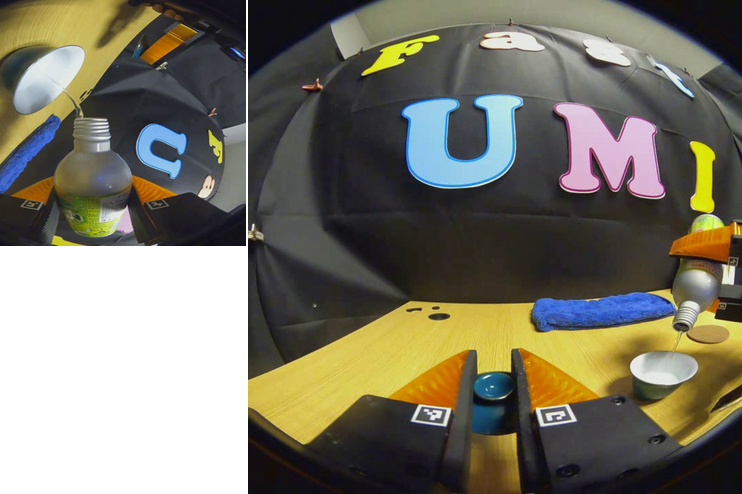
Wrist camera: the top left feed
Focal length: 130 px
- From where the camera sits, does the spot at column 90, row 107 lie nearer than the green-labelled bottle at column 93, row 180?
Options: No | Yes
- No
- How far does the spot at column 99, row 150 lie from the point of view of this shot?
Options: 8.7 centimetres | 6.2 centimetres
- 8.7 centimetres
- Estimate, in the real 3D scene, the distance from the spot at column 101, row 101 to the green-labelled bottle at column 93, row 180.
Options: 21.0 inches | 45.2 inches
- 21.0 inches
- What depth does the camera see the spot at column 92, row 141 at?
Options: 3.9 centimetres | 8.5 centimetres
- 8.5 centimetres
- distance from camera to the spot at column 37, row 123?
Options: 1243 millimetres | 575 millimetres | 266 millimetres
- 266 millimetres
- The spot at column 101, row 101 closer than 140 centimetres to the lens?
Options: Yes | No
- Yes
